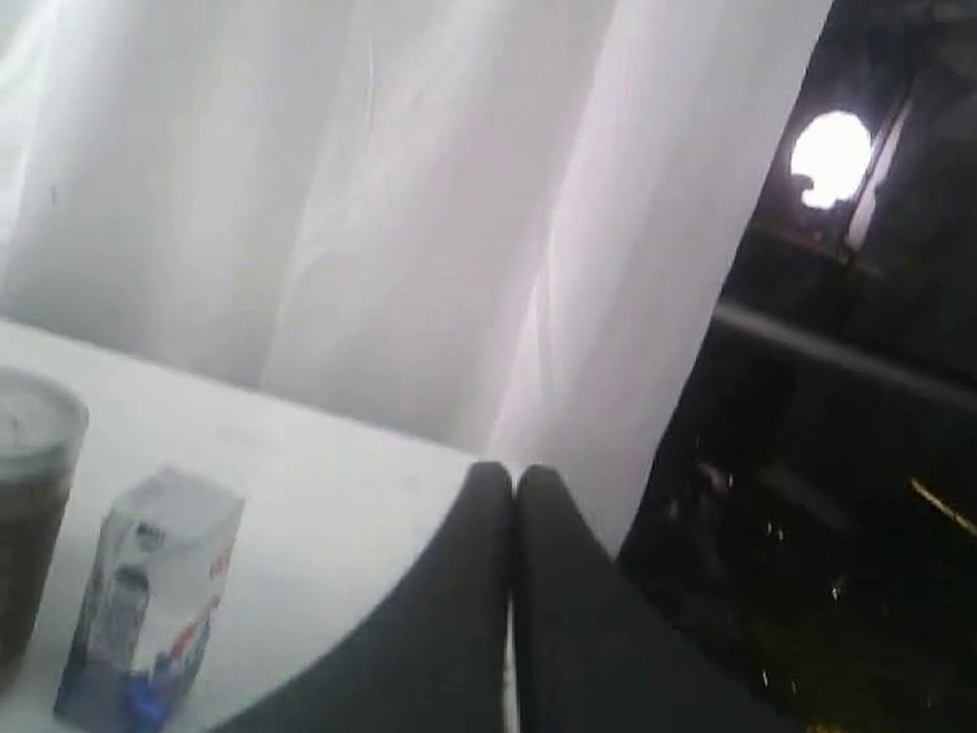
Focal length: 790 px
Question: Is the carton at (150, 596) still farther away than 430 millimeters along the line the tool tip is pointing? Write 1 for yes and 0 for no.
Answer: 0

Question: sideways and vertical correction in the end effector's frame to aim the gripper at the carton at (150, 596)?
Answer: left by 153 millimeters; down by 163 millimeters

